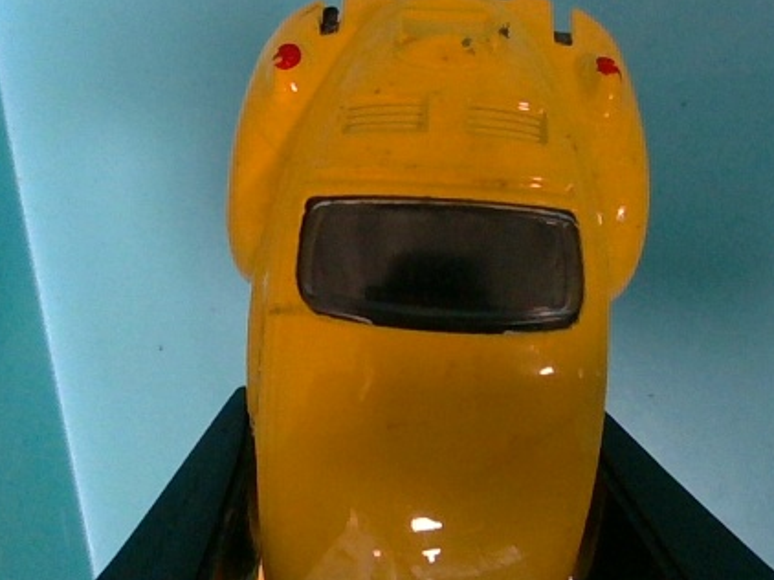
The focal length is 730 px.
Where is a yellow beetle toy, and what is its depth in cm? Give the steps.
Position in the image: (430, 340)
Endpoints: (248, 324), (609, 324)
Size in pixels = 609 - 248 = 361 px
Actual size ~ 3.5 cm
Distance = focal length * actual size / size in pixels = 730 * 3.5 / 361 = 7.1 cm
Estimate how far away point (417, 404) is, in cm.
6.9
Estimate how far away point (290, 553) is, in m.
0.073
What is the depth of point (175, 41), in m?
0.140
